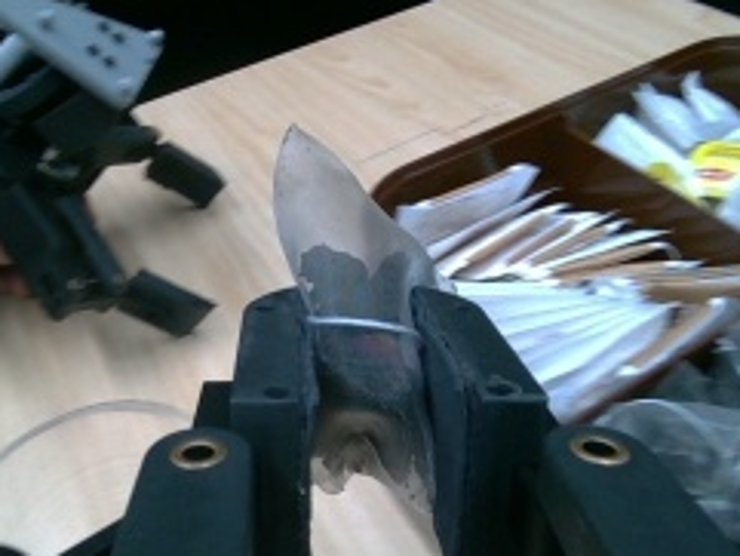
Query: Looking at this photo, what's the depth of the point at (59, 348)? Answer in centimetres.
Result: 30.2 centimetres
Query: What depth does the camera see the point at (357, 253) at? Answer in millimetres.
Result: 98 millimetres
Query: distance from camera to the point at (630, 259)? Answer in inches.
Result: 10.8 inches
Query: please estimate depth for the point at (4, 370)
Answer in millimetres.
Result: 294 millimetres
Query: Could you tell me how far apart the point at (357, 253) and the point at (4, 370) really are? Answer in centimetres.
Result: 26.2 centimetres
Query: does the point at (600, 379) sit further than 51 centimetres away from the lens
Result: no
